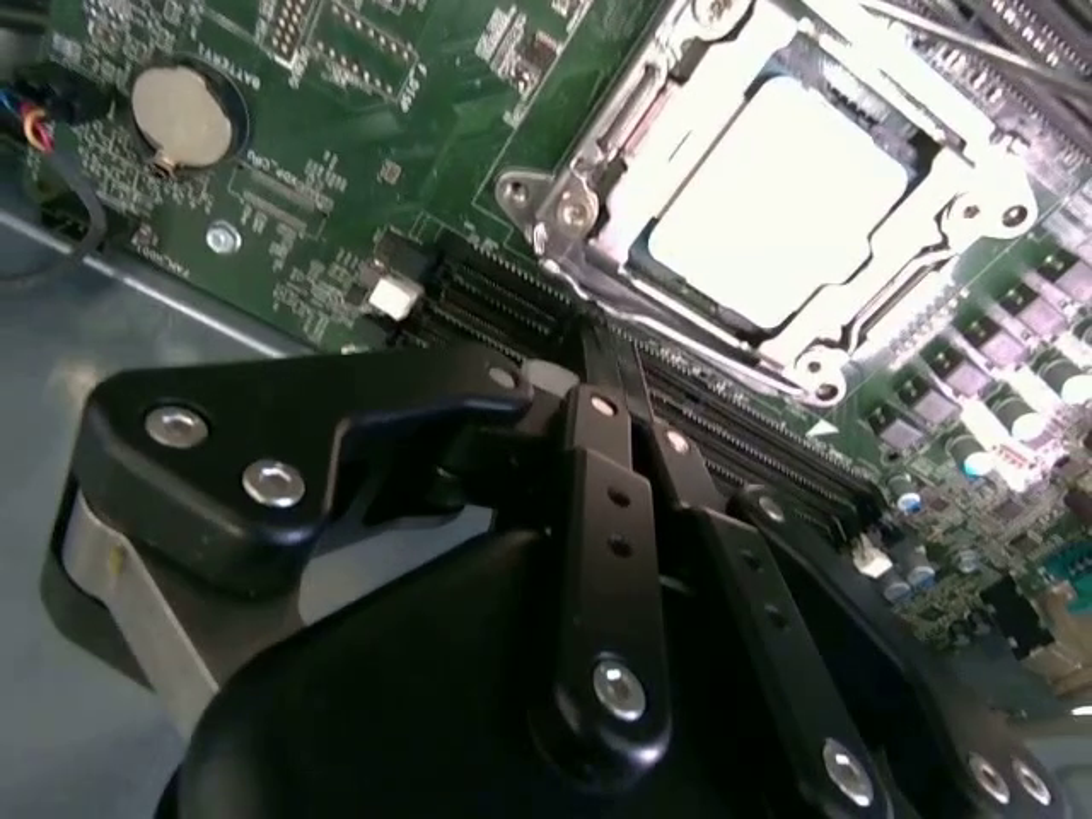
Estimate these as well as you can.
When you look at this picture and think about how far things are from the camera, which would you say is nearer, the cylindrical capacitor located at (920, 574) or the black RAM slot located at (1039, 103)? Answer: black RAM slot
